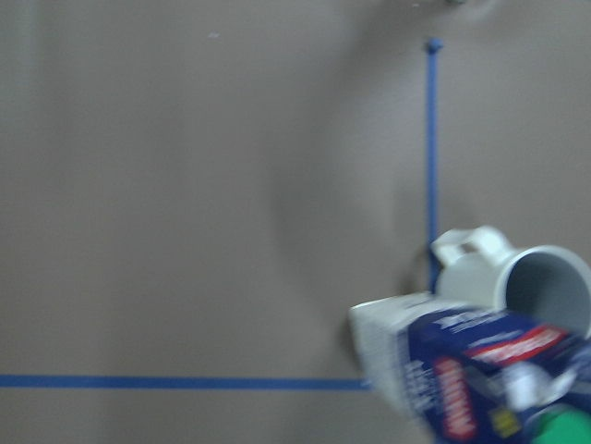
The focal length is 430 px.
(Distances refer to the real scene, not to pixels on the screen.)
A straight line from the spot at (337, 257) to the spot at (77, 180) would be 23.1 centimetres long.
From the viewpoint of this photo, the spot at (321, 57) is 39.7 centimetres away.
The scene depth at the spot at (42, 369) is 34.3 centimetres.
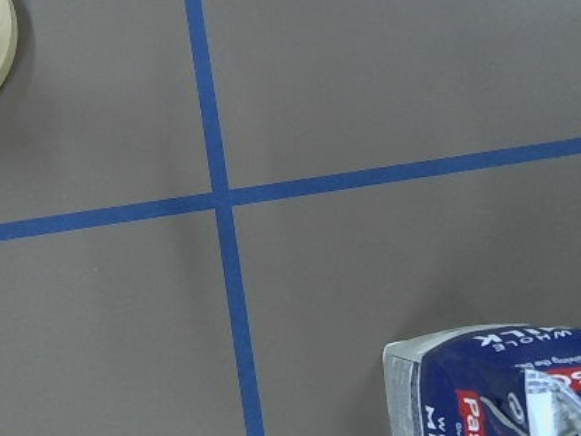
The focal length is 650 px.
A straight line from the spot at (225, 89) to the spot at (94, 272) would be 13.2 centimetres long.
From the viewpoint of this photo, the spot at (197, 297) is 38.0 centimetres away.
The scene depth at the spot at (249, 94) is 40.1 centimetres.
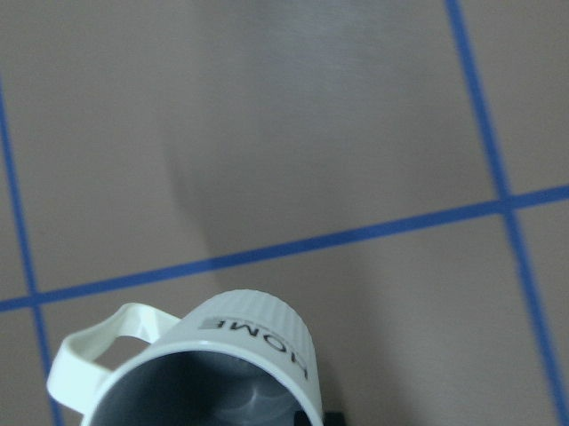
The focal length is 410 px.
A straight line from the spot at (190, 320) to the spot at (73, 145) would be 27.6 centimetres long.
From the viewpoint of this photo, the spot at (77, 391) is 14.9 centimetres away.
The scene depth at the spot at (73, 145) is 36.2 centimetres.
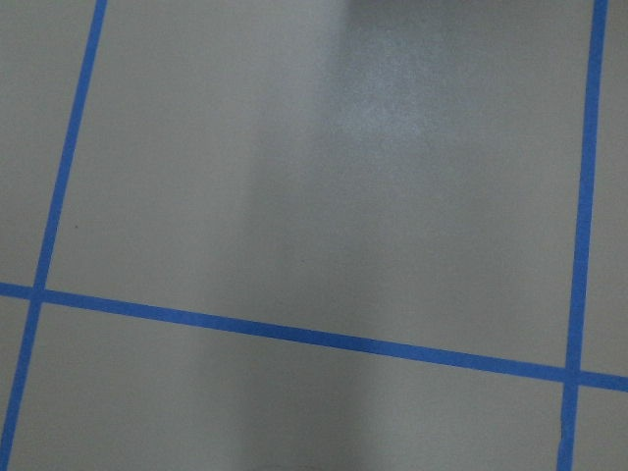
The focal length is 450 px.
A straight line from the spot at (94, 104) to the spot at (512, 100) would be 33.1 centimetres long.
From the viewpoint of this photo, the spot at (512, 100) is 34.2 centimetres away.
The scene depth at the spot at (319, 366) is 33.0 centimetres.
